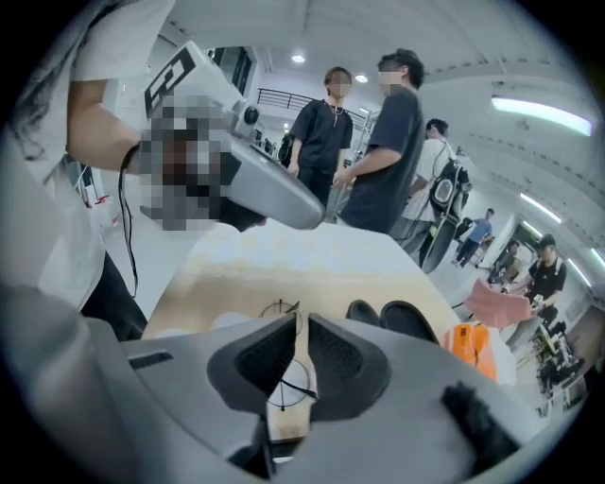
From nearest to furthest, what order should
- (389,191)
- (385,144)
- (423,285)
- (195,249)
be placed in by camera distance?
(195,249) → (423,285) → (385,144) → (389,191)

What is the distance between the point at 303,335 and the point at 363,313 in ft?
0.28

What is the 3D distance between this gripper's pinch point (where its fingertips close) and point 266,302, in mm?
113

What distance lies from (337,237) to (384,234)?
245mm

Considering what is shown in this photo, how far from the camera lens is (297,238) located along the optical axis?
0.36 metres

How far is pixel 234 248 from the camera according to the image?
27.4 centimetres

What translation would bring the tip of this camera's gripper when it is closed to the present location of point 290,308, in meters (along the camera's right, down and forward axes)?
(-0.016, 0.046, 0.094)

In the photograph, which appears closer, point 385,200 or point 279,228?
point 279,228

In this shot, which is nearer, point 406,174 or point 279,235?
point 279,235

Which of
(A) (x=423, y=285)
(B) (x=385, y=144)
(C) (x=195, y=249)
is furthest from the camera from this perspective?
(B) (x=385, y=144)

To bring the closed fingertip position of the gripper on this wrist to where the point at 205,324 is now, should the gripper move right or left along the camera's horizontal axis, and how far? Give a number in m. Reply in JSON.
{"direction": "left", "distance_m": 0.125}

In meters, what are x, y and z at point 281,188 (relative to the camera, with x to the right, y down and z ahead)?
(-0.016, -0.036, 0.089)

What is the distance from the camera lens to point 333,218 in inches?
105.08

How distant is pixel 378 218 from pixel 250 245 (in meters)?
0.63

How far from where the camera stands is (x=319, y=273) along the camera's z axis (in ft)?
0.90

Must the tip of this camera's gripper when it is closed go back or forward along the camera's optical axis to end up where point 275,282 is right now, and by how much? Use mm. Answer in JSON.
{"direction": "forward", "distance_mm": 127}

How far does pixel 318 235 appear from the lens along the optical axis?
0.39 metres

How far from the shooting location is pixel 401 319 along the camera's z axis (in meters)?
0.18

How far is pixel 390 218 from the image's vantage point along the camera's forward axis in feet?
2.15

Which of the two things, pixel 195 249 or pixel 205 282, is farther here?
pixel 195 249

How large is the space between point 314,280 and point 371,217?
565 mm

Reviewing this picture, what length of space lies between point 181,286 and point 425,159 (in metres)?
1.33

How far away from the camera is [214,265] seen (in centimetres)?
22.6

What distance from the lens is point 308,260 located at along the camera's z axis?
29.9 centimetres

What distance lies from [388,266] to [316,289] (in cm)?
23.3

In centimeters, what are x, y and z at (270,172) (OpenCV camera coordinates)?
(-2.3, -4.6, 8.5)

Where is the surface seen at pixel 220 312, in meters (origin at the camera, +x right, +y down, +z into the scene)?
(-0.118, 0.097, 0.167)
